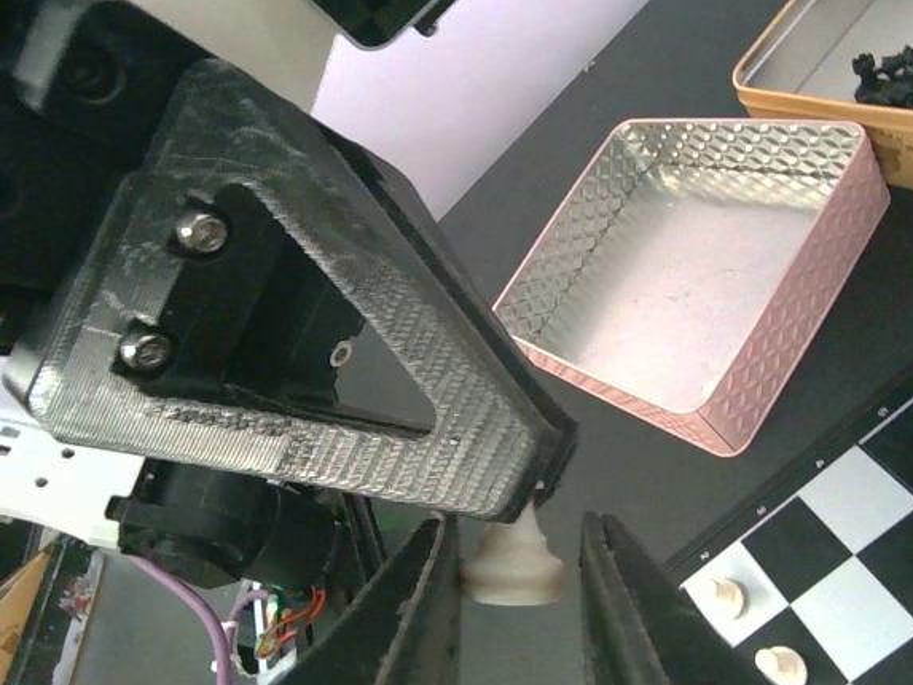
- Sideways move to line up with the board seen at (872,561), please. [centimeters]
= right 13.4
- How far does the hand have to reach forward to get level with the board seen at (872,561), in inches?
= 4.0
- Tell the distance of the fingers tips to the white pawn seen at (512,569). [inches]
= 0.3
